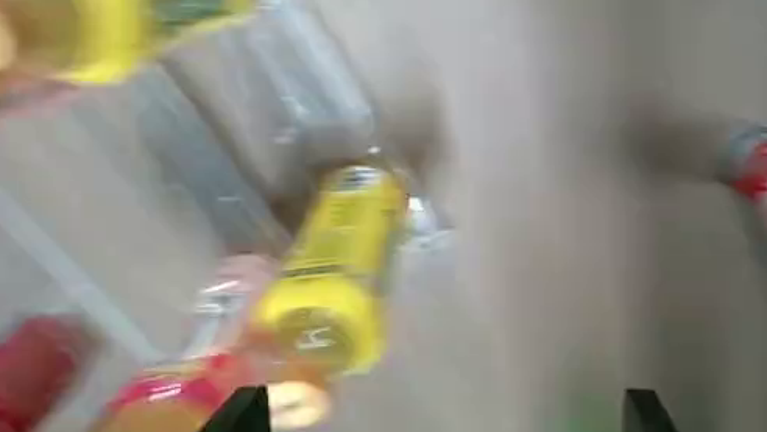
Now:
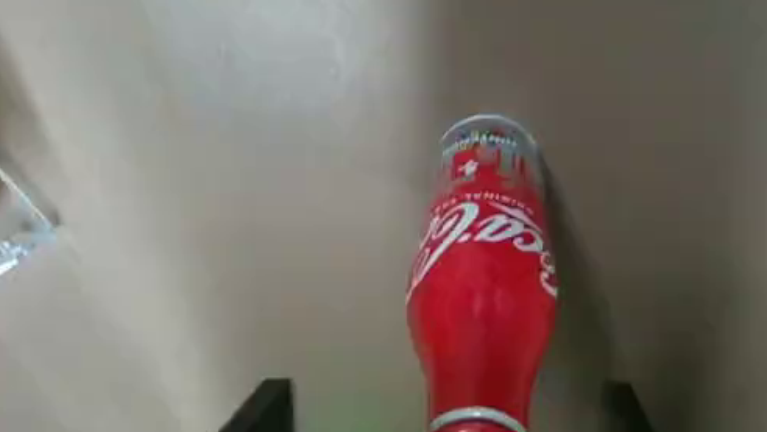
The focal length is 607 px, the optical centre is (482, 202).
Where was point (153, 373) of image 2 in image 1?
[483, 337]
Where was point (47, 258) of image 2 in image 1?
[427, 254]
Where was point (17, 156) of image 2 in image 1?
[424, 182]
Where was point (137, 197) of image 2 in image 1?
[501, 202]
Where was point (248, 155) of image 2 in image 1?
[584, 164]
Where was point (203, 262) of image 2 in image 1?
[538, 245]
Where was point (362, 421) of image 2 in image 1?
[634, 360]
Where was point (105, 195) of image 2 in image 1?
[478, 203]
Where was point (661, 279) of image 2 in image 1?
out of view
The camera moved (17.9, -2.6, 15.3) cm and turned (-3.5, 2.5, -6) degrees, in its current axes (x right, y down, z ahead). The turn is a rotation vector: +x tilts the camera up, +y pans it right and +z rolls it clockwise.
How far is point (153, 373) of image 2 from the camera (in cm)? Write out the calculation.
Match in image 1: (483, 337)
Lens distortion: small
Corrected for the turn = (483, 337) rotated by (3.5, -2.5, 6) degrees = (445, 297)
Parallax in x = 445 − 153 = 292 px
Pixels from centre = 445 − 482 = -37 px
Depth = (focal length × move right − pixels from centre × move ahead) / parallax = (607 × 17.9 − (-37) × 15.3) / 292 = (10865.3 − (-566.1)) / 292 = 11431.4 / 292 = 39.1 cm
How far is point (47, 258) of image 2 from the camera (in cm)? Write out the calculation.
Match in image 1: (427, 254)
Lens distortion: small
Corrected for the turn = (427, 254) rotated by (3.5, -2.5, 6) degrees = (397, 210)
Parallax in x = 397 − 47 = 350 px
Pixels from centre = 397 − 482 = -85 px
Depth = (focal length × move right − pixels from centre × move ahead) / parallax = (607 × 17.9 − (-85) × 15.3) / 350 = (10865.3 − (-1300.5)) / 350 = 12165.8 / 350 = 34.8 cm
